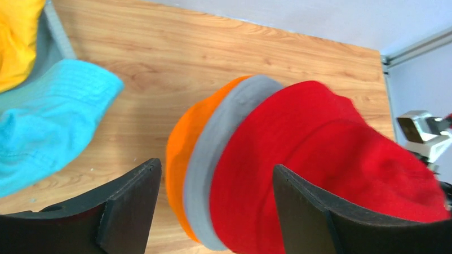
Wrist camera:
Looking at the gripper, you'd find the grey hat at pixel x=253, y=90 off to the right in this shot.
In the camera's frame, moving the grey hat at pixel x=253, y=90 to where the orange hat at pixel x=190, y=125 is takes 2.6 inches to the left, 1.4 inches down and 0.1 inches forward.
